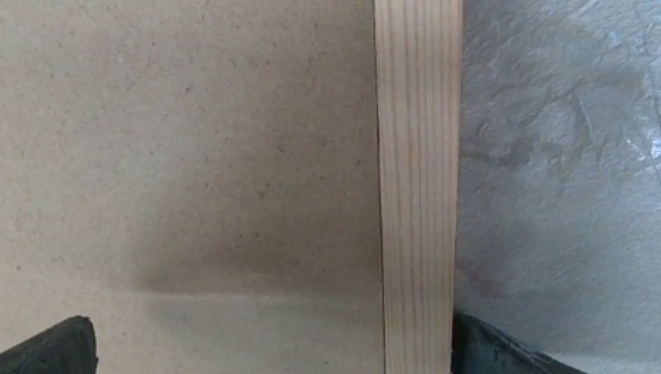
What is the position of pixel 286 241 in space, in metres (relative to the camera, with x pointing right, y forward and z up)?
(-0.011, 0.146, -0.013)

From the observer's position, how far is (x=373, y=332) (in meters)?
0.15

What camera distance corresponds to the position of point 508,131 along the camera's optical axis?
0.425 ft

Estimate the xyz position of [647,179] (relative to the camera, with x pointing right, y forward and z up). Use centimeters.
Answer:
(6.3, 12.8, 0.1)

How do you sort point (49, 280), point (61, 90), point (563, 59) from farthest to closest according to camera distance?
1. point (49, 280)
2. point (61, 90)
3. point (563, 59)

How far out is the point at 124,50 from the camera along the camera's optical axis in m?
0.14

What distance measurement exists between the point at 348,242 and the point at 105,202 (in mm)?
62

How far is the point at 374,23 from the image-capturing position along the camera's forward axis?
0.386ft

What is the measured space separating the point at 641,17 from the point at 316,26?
0.192 feet

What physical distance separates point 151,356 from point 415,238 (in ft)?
0.29

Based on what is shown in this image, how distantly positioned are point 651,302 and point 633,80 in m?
0.05

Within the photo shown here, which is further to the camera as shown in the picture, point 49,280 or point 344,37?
point 49,280

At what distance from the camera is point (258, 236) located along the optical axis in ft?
0.48

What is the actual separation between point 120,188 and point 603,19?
0.11 metres

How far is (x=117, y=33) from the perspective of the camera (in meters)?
0.13

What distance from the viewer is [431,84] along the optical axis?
11.9 cm

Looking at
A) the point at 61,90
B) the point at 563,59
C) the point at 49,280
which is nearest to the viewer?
the point at 563,59

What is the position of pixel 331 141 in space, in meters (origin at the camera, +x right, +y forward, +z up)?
(0.000, 0.133, 0.010)

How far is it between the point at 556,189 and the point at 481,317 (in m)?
0.04

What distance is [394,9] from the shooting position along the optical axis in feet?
0.38

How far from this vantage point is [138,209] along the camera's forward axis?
151 millimetres

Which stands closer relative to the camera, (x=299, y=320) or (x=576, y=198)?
(x=576, y=198)

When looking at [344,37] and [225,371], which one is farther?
[225,371]
